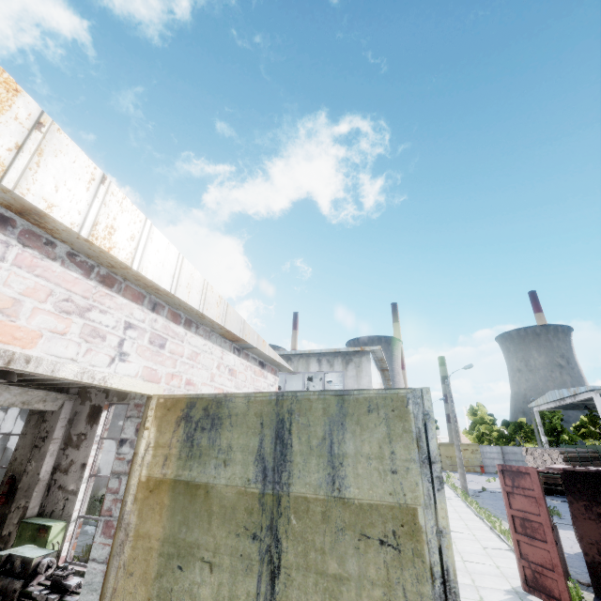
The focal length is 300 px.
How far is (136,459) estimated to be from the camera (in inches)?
117

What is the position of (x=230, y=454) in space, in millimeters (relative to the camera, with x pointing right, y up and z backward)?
(-602, -1321, -2586)

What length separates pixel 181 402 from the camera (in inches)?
118

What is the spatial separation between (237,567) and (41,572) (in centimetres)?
524

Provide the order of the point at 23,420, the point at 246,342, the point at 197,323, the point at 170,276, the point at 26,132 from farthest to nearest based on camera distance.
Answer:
the point at 23,420 → the point at 246,342 → the point at 197,323 → the point at 170,276 → the point at 26,132

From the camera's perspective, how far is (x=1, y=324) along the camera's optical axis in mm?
2041

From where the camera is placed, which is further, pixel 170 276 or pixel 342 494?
pixel 170 276

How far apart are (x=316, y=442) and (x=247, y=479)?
0.66 meters

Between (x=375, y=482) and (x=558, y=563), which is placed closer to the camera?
(x=375, y=482)

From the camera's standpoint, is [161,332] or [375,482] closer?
[375,482]

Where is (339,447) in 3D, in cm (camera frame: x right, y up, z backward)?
(29, -111, -227)

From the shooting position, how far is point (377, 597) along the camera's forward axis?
1.85 m

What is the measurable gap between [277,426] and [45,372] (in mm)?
1817

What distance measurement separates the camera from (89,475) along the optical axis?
22.5 ft

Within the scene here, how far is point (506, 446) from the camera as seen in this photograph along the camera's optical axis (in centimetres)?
4534

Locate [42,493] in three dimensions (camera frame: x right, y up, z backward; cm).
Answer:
(-590, -442, -688)

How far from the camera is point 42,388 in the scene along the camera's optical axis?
27.1ft

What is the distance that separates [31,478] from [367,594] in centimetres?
857

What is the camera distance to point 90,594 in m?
2.59

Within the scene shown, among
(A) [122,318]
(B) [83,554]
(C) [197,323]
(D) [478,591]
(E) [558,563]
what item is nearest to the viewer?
(A) [122,318]

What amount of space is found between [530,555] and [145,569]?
34.2 ft

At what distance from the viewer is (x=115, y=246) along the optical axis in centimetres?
268

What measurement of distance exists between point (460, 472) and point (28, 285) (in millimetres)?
29939
